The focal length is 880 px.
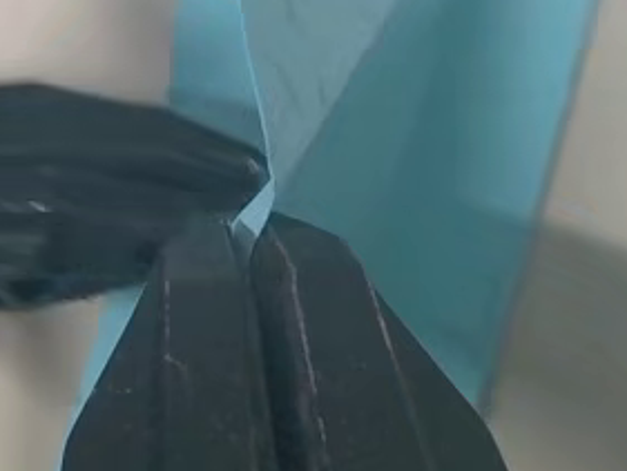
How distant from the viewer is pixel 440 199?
0.367 feet

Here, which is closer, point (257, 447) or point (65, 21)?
point (257, 447)

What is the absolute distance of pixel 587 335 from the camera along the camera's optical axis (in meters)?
0.105

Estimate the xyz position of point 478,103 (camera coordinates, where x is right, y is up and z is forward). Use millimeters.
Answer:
(20, 17, 113)

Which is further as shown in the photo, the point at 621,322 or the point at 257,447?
the point at 621,322

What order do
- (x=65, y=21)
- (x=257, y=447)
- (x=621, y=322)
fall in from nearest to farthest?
(x=257, y=447), (x=621, y=322), (x=65, y=21)

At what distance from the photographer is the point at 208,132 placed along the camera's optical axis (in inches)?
4.44

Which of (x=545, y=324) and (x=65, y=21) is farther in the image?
(x=65, y=21)

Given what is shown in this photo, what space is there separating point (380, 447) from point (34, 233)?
0.063 m

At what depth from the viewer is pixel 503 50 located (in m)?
0.113

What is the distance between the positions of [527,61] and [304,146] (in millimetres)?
30

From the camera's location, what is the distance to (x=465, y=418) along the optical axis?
0.227ft

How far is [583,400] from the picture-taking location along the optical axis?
0.105m

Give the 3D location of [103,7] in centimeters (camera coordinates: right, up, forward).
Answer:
(-4.3, 4.7, 17.4)

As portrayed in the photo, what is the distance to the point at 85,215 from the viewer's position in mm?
110

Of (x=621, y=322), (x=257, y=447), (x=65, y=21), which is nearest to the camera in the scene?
(x=257, y=447)

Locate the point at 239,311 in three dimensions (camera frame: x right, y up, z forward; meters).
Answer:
(-0.006, -0.006, 0.073)

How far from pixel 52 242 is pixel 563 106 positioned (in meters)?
0.065

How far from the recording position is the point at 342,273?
0.078 metres

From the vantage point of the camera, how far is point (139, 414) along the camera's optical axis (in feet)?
0.212

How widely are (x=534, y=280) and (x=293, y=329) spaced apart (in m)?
0.045
